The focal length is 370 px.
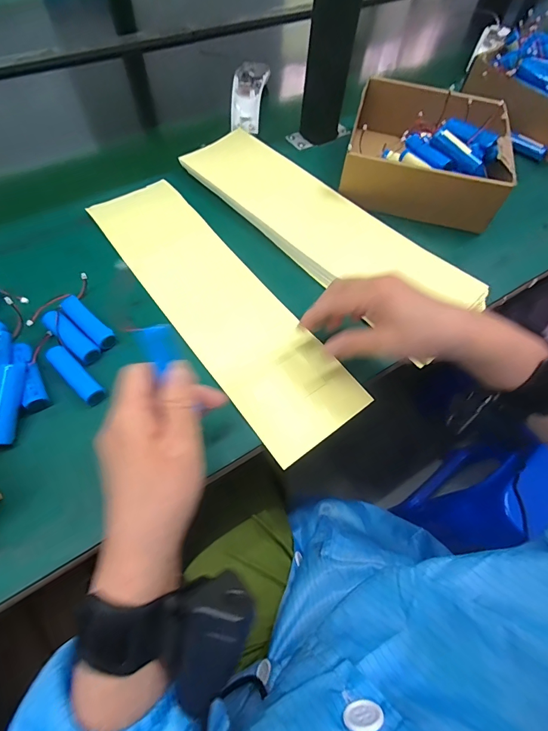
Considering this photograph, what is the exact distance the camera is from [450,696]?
192 mm

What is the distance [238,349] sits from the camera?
0.37 meters

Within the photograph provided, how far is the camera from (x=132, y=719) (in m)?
0.20

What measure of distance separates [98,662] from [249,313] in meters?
0.30

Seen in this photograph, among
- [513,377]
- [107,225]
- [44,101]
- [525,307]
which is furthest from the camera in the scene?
[44,101]

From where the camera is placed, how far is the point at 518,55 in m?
0.54

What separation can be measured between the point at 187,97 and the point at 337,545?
1.33m

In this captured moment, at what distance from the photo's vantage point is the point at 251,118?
56.7 cm

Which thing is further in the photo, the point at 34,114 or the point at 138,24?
the point at 34,114

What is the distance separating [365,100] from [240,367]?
1.515 feet

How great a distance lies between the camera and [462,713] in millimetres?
181

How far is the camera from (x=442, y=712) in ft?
0.61

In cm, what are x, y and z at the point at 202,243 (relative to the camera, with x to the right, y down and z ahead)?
(-8.6, -14.6, 43.7)

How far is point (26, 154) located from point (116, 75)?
1.853 feet

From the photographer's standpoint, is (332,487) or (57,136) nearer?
(332,487)

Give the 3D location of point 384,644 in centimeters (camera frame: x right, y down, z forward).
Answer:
(6.9, 17.5, 23.0)

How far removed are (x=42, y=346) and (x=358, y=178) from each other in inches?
15.81

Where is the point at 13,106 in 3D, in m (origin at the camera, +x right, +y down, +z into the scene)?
(-0.971, -0.966, 1.362)

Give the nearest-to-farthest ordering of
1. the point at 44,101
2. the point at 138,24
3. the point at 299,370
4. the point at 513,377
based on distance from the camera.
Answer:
the point at 513,377
the point at 299,370
the point at 138,24
the point at 44,101

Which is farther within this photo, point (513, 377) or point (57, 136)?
point (57, 136)

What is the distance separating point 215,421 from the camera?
32.8 centimetres

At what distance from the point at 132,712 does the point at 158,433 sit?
15.0cm

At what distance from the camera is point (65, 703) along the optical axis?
0.630 ft
